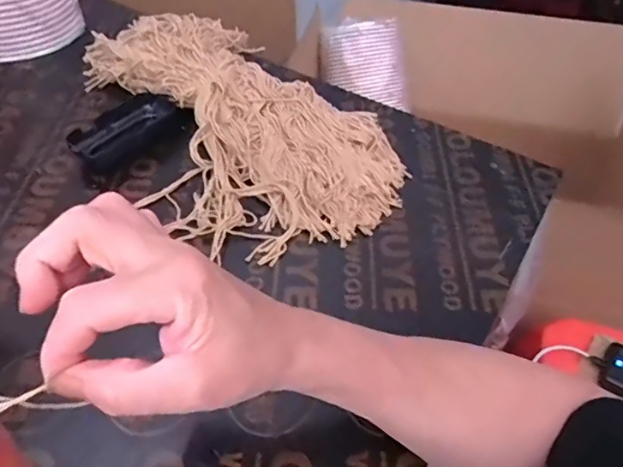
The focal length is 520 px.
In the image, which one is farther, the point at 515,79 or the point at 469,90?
the point at 469,90

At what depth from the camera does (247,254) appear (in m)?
0.465

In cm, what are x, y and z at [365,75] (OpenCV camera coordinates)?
(11.4, -33.1, 108.2)

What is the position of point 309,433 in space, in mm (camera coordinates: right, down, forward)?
(-1, 136, 358)

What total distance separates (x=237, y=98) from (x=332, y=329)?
338mm

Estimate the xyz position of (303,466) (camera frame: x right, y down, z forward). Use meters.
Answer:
(-0.005, 0.153, 0.345)

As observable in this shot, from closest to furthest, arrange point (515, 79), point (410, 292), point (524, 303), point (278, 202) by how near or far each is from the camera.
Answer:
point (410, 292) → point (278, 202) → point (524, 303) → point (515, 79)

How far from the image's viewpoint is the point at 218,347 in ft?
0.767

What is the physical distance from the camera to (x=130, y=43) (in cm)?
61.8

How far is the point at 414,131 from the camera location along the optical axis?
57.0cm

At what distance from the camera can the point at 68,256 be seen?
0.787ft

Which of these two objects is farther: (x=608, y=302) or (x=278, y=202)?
(x=608, y=302)

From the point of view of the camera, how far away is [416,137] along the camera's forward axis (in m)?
0.565

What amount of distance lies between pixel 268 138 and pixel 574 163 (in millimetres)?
925

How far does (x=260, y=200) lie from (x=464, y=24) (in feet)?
2.436

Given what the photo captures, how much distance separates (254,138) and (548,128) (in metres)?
0.810

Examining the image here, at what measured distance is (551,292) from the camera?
0.846 metres

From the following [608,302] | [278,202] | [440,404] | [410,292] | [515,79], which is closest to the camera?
[440,404]

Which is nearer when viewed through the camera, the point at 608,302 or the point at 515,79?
the point at 608,302

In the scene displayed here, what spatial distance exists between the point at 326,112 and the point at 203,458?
0.341m

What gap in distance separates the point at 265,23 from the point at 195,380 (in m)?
1.332

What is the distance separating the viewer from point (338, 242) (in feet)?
1.546

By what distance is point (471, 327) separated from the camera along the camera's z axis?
1.354 feet
